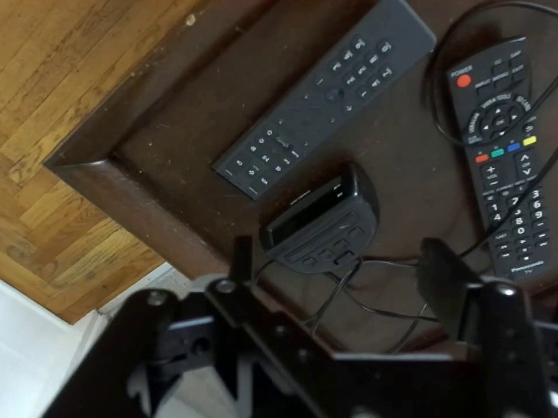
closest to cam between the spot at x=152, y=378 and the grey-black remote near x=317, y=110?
Looks like the spot at x=152, y=378.
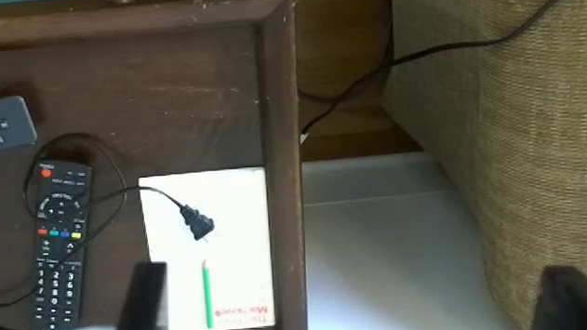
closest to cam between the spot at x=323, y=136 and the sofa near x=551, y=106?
Looks like the sofa near x=551, y=106.
